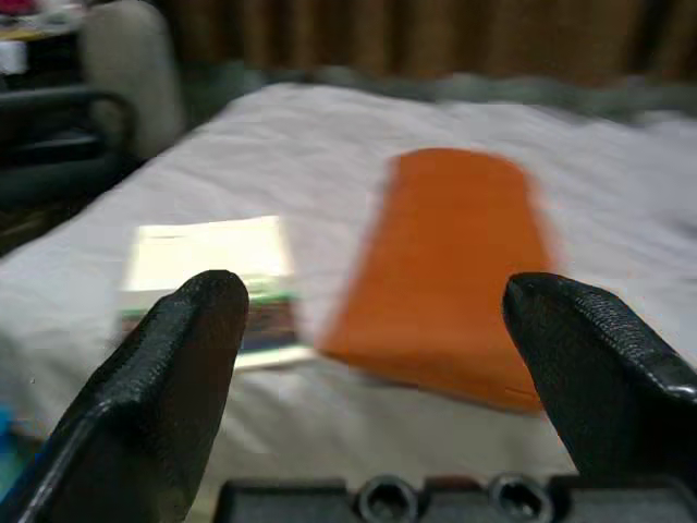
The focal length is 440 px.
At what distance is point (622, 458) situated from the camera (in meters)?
0.065

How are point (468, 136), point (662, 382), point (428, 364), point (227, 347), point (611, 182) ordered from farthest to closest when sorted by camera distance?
point (468, 136) → point (611, 182) → point (428, 364) → point (227, 347) → point (662, 382)

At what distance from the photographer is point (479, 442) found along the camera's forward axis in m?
0.379

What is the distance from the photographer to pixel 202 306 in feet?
0.255

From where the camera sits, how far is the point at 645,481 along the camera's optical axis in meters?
0.049

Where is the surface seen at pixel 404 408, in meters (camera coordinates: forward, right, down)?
(0.392, 0.050, 0.134)

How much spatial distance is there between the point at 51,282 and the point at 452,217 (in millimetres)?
488

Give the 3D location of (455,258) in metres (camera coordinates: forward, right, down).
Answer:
(0.424, 0.103, 0.002)

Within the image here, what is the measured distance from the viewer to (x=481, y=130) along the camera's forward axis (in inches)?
40.26

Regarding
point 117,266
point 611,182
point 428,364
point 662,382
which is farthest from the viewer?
point 611,182

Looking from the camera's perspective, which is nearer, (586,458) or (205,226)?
(586,458)

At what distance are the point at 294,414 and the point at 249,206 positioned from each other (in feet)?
1.289

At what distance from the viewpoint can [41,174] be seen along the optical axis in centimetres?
93.7

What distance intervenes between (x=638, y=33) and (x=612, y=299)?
3.831 feet

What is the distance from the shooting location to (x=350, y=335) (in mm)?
362

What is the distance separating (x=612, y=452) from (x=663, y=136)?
1133 millimetres

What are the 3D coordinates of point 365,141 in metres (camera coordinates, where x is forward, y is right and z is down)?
(0.948, 0.037, -0.247)

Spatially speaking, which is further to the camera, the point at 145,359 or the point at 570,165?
the point at 570,165

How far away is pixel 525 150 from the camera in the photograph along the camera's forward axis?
3.021 feet

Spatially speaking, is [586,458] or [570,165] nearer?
[586,458]

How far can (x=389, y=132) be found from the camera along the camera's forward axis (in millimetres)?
994

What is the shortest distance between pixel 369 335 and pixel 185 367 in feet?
0.967

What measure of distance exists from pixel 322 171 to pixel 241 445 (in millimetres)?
530
